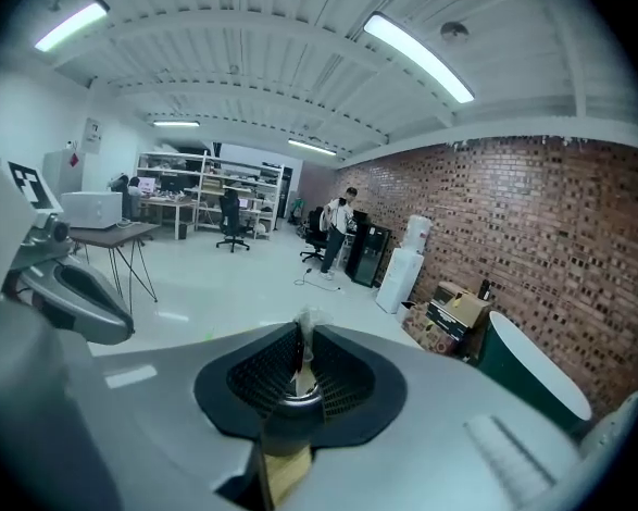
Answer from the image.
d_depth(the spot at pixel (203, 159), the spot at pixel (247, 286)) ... 1.15 meters.
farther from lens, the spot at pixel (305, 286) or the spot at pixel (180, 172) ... The spot at pixel (180, 172).
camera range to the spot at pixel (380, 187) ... 2.95 meters.
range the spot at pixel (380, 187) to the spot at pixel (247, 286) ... 2.89 meters.
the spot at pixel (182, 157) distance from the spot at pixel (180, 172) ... 0.55 meters.
